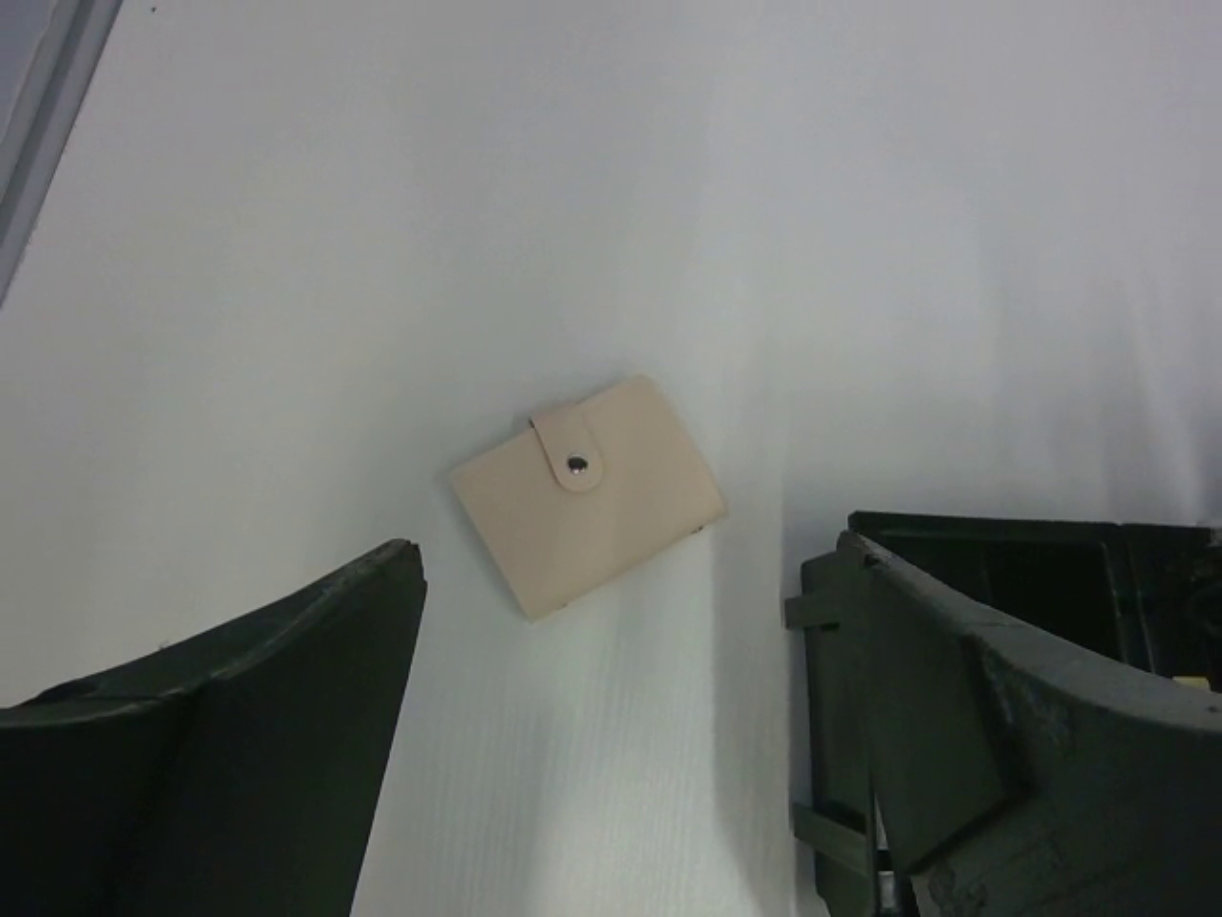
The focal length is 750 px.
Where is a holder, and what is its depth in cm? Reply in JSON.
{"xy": [590, 493], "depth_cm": 33.8}
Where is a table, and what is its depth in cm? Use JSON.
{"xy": [862, 228], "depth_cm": 41.7}
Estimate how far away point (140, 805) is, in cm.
6.4
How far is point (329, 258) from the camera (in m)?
0.363
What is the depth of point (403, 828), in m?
0.303
